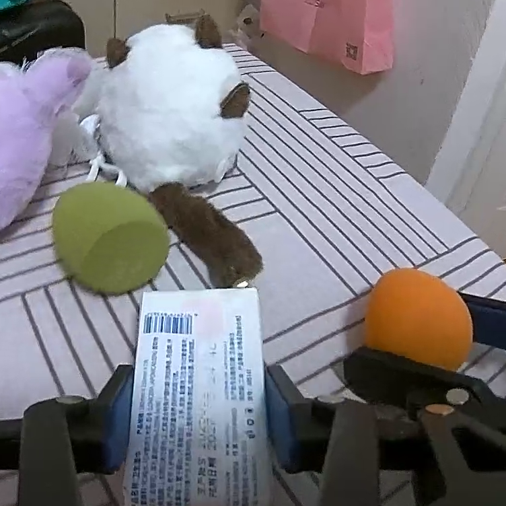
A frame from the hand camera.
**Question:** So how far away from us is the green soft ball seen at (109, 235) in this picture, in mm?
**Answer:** 176 mm or so.

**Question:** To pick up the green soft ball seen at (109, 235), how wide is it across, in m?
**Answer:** That'd be about 0.04 m.

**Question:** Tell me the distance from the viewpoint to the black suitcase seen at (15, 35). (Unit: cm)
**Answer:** Looks like 72 cm.

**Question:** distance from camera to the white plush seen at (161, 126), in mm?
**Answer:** I'd estimate 212 mm.

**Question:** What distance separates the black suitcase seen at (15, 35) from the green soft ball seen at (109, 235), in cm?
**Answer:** Looks like 70 cm.

